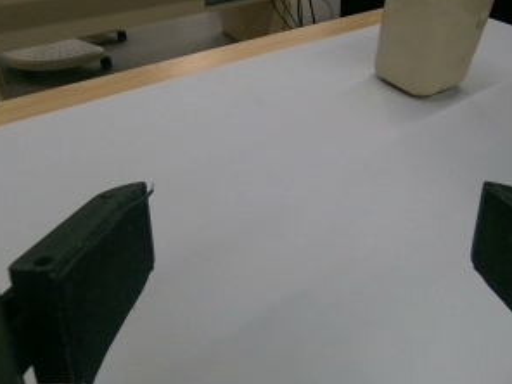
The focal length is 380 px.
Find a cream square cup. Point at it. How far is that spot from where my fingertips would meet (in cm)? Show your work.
Where the fingertips would meet: at (305, 202), depth: about 11.4 cm
Cream square cup: at (440, 0), depth: about 32.7 cm
Forward = object depth - fingertip depth = 32.7 - 11.4 = 21.3 cm
Right of the fingertips: about 13.6 cm
Down from the fingertips: about -16.3 cm
Distance = sqrt(forward^2 + right^2 + down^2) = sqrt(21.3^2 + 13.6^2 + (-16.3)^2) = 30.1 cm
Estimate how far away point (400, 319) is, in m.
0.208
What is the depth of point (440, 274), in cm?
23.0
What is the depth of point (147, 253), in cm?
9.1
